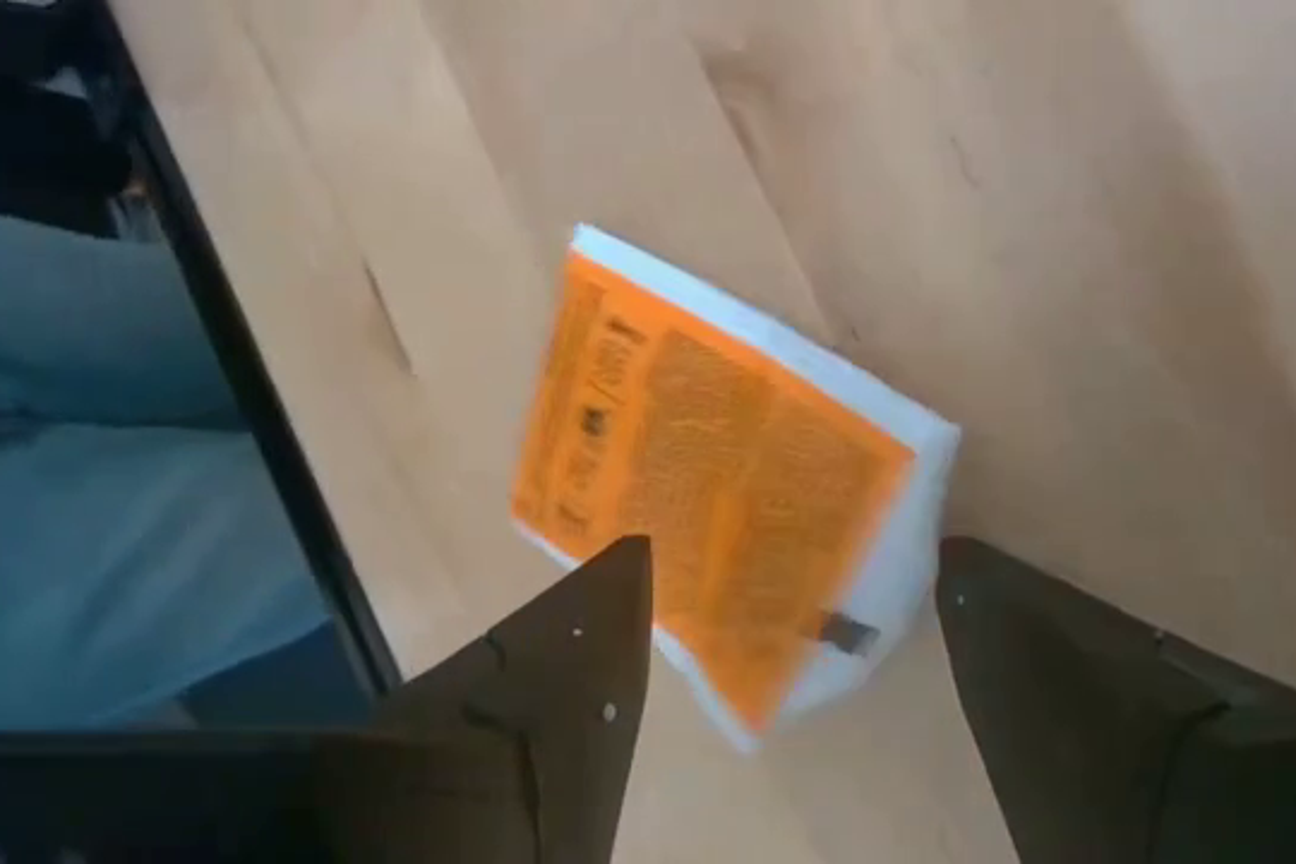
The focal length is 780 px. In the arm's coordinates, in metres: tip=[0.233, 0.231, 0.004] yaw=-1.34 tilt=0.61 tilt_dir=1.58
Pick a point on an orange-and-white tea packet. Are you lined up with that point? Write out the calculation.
Orange-and-white tea packet: pixel (716, 490)
Spot straight below the gripper: (828, 555)
Error right in the image ~ -0.020 m
Error up in the image ~ 0.006 m
Image right, in the arm's axes = (cos(yaw), sin(yaw)) = (cos(-1.34), sin(-1.34)) = (0.229, -0.973)
Image up, in the arm's axes = (-sin(yaw), cos(yaw)) = (0.973, 0.229)
Move = error right * image right + error up * image up = -0.020 * (0.229, -0.973) + 0.006 * (0.973, 0.229) = (0.001, 0.021) m
New position = tip + move = (0.233, 0.231) + (0.001, 0.021) = (0.234, 0.252) m
Distance to move = sqrt(0.001**2 + 0.021**2) = 0.021 m
Lined up (within 0.02 m)? 0.021 >= 0.02, so no
